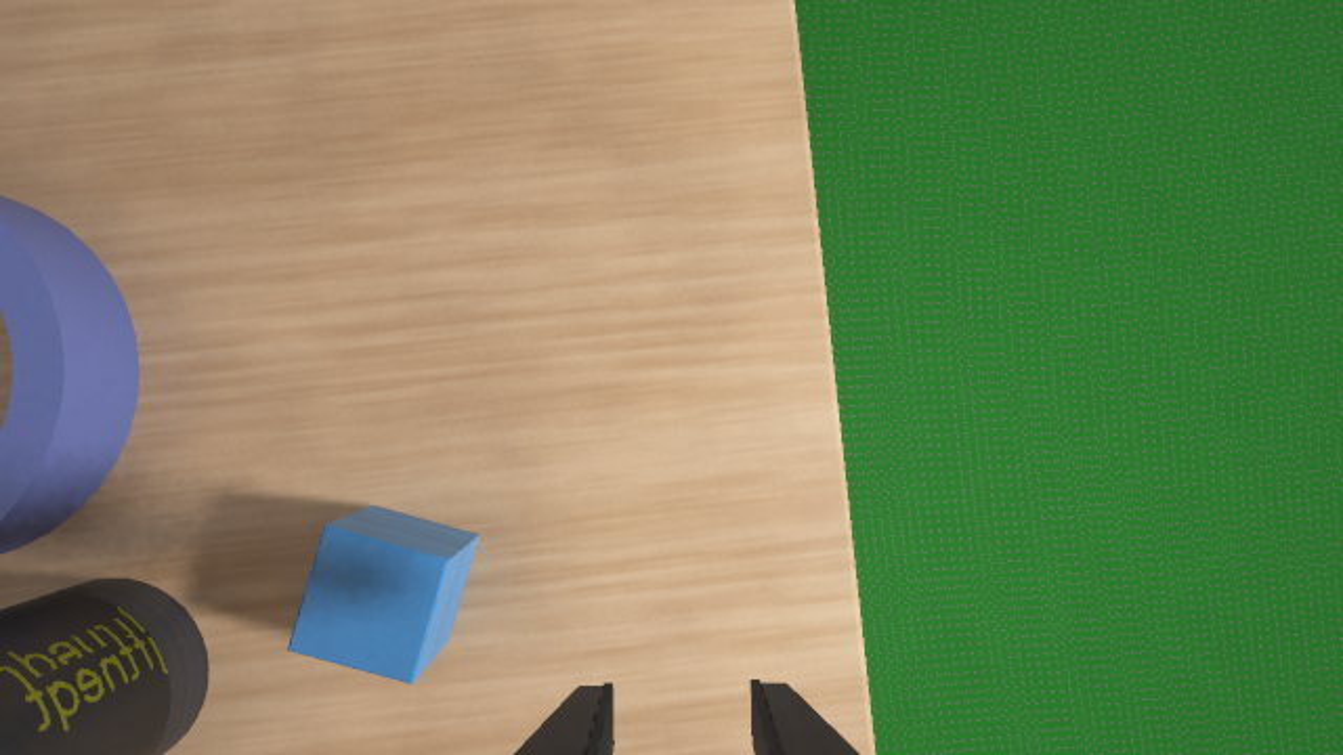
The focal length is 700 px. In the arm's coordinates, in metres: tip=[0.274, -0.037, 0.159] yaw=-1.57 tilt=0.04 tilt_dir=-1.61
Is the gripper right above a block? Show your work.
Block: pixel (382, 592)
Going straight down, the gripper lands at: (668, 573)
Error right in the picture ≈ -0.066 m
Error up in the picture ≈ 0.005 m (as if seen from straight overhead; perspective puts the point's pixel below the landing spot)
Picture right, in the arm's axes = (cos(yaw), sin(yaw)) = (cos(-1.57), sin(-1.57)) = (0.001, -1.000)
Picture up, in the arm's axes = (-sin(yaw), cos(yaw)) = (1.000, 0.001)
Move = error right × picture right + error up × picture up = -0.066 × (0.001, -1.000) + 0.005 × (1.000, 0.001) = (0.005, 0.066) m
New position = tip + move = (0.274, -0.037) + (0.005, 0.066) = (0.279, 0.029) m
Length of the move = √(0.005² + 0.066²) = 0.066 m
Lined up (within 0.02 m)? 0.066 ≥ 0.02, so no
